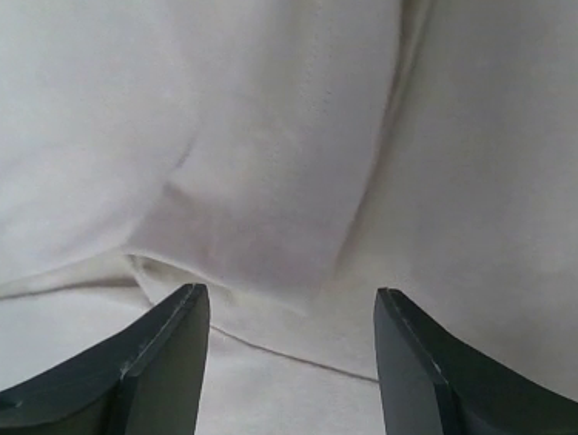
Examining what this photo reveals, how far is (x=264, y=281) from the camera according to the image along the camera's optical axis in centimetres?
18.4

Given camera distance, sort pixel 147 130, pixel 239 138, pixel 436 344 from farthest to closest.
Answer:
pixel 147 130
pixel 239 138
pixel 436 344

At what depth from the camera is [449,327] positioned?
17.1cm

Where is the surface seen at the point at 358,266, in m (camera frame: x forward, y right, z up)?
(0.178, 0.020, -0.014)

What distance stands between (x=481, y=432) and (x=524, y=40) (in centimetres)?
9.7

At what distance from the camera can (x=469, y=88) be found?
0.468ft

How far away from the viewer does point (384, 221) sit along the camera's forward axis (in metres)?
0.167

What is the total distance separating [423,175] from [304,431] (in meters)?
0.111

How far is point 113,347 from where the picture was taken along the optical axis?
0.102 metres

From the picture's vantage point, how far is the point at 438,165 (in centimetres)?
15.4

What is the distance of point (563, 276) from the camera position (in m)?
0.149

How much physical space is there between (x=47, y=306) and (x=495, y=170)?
20.3 cm

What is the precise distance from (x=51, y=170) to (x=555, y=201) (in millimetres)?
173

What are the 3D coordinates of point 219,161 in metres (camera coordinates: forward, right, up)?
(0.176, -0.020, 0.016)

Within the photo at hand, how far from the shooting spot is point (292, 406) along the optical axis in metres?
0.215

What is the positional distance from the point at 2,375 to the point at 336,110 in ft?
0.823

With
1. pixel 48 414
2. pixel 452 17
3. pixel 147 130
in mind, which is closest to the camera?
pixel 48 414

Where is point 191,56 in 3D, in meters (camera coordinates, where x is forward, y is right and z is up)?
(0.175, -0.028, 0.046)

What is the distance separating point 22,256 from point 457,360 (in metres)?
0.213

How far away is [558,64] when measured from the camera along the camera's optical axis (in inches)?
5.17

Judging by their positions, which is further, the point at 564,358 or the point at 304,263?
the point at 304,263

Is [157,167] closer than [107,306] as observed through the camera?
Yes

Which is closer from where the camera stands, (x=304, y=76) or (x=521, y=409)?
(x=521, y=409)
